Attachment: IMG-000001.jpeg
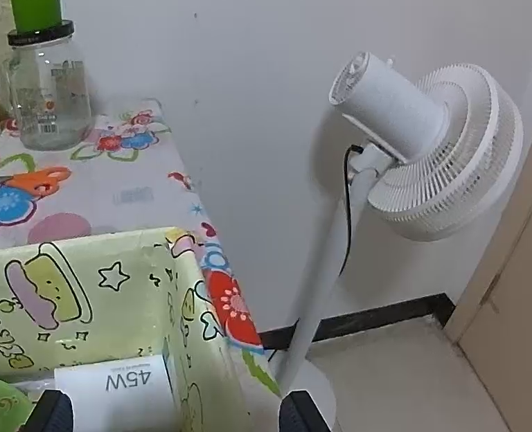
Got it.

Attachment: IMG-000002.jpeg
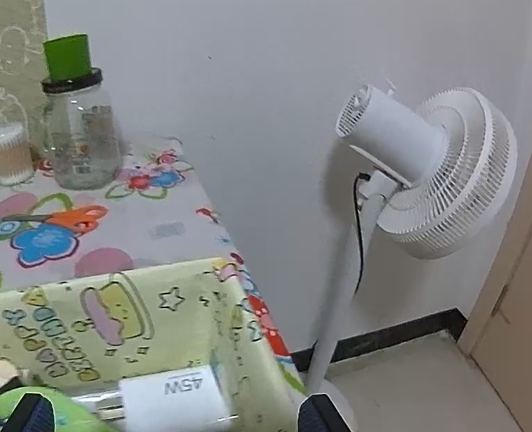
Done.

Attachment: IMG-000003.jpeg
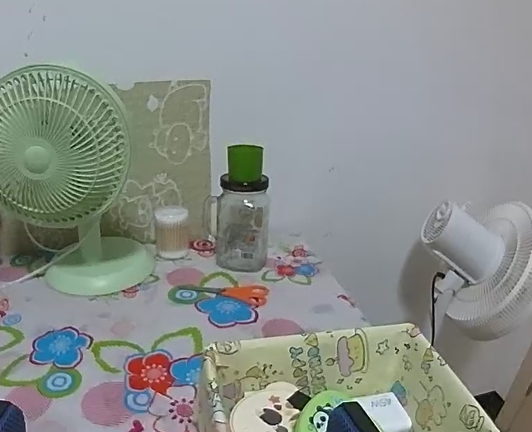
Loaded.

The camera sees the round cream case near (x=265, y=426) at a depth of 27.5cm.
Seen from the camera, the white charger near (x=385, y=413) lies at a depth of 33.9cm.
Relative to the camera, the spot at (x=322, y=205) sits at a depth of 81.7cm.
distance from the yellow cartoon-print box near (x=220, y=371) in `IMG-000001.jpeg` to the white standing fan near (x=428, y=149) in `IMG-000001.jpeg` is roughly 51.7cm
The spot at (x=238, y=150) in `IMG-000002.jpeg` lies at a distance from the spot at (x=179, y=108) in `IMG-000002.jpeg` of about 12.4cm.
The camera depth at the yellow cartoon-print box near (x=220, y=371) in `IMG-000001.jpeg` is 12.5cm.
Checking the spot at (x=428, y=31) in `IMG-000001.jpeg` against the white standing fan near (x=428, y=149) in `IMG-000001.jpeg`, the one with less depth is the white standing fan near (x=428, y=149) in `IMG-000001.jpeg`.
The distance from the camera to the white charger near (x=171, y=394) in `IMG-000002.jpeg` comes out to 21.6cm.
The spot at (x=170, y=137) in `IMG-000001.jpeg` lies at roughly 46.8cm from the camera.
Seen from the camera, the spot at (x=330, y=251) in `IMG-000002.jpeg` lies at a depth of 89.7cm.
